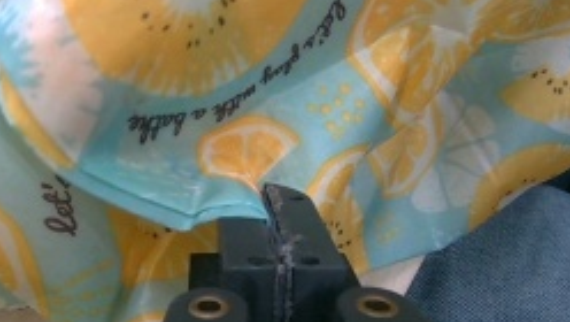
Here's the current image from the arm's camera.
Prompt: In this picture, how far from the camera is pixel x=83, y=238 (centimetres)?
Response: 10.2cm.

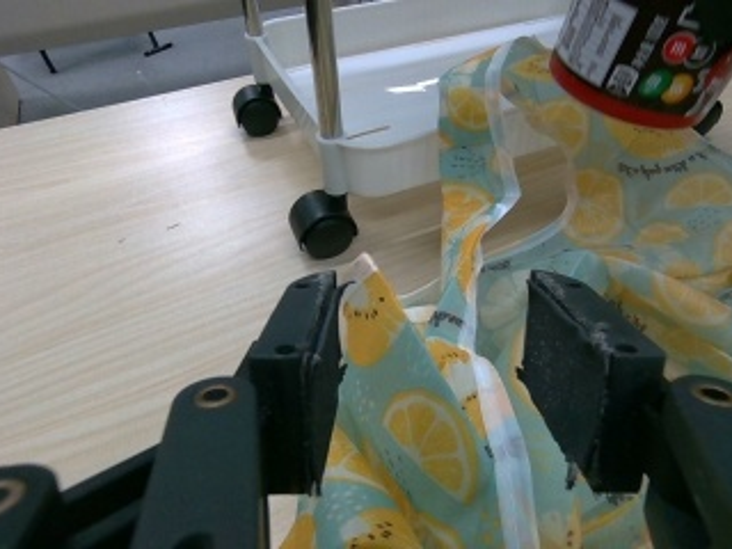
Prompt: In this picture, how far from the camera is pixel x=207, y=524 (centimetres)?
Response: 5.0cm.

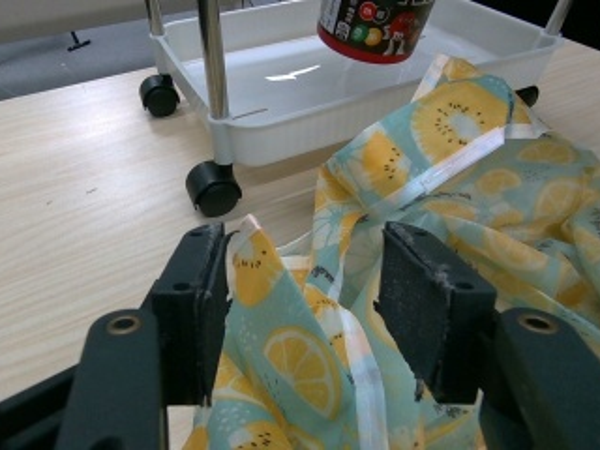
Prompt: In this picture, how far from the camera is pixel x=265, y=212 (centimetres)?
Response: 30.9cm.

